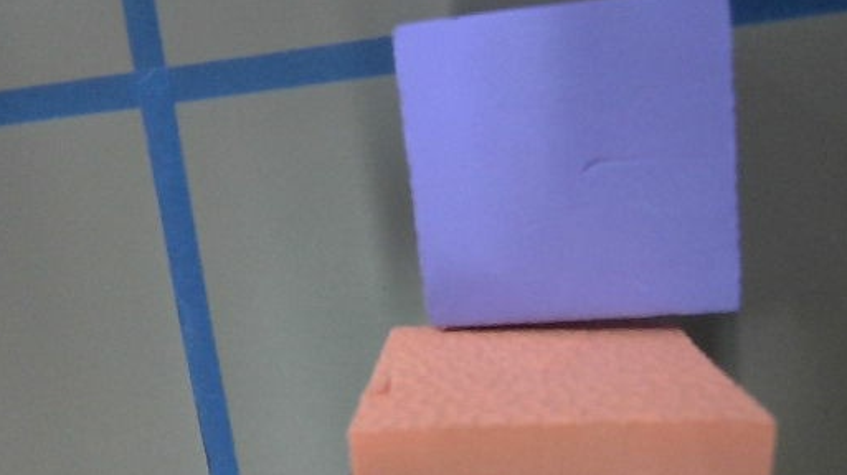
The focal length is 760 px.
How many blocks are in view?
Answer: There are two blocks in view.
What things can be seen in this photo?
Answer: A purple block, a salmon-orange block and strips of blue tape on a grey surface.
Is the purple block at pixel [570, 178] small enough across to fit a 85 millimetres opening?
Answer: yes
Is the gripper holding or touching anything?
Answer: No gripper fingers are clearly visible, so I can't tell whether it is holding or touching anything.
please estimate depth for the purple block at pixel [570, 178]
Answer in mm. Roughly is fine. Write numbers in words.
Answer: one hundred thirty-eight millimetres
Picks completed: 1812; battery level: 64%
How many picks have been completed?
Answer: 1812 picks
